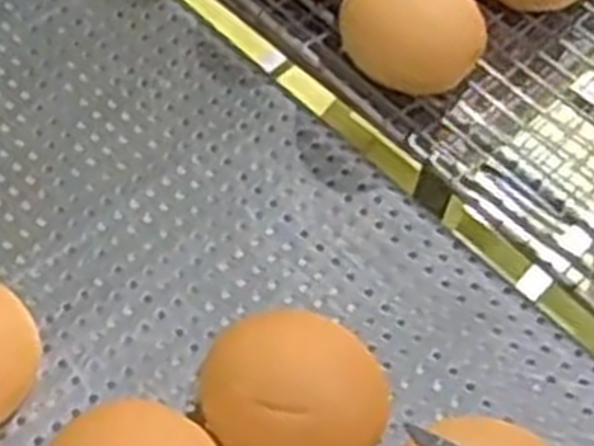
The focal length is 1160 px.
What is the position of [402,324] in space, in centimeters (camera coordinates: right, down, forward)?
(6.4, 6.1, 70.2)

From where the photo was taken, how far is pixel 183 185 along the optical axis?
0.746 metres

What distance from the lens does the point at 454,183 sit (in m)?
0.751

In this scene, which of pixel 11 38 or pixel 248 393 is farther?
pixel 11 38

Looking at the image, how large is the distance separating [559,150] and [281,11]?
8.26 inches

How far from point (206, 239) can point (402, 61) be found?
19.3cm

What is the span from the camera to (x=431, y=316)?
0.706 metres

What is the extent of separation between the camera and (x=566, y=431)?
672mm

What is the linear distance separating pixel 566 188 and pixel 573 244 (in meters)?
0.045

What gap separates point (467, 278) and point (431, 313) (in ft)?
0.111

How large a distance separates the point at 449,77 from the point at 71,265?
28.7 centimetres

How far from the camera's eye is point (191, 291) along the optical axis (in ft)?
2.314

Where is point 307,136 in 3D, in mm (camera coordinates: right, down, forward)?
(7, -57, 769)

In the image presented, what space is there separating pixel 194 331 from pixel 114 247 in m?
0.076

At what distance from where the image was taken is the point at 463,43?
31.49 inches

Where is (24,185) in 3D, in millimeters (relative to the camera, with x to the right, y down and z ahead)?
(-173, -24, 733)

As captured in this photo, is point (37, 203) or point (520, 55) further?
point (520, 55)

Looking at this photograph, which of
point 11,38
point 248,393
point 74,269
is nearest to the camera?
point 248,393

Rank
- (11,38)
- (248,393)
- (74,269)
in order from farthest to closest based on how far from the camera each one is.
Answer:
1. (11,38)
2. (74,269)
3. (248,393)

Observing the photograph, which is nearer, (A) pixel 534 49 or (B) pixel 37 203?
(B) pixel 37 203

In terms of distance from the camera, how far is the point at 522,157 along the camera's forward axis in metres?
0.765

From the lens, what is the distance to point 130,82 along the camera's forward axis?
785 millimetres

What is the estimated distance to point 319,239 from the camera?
28.66 inches
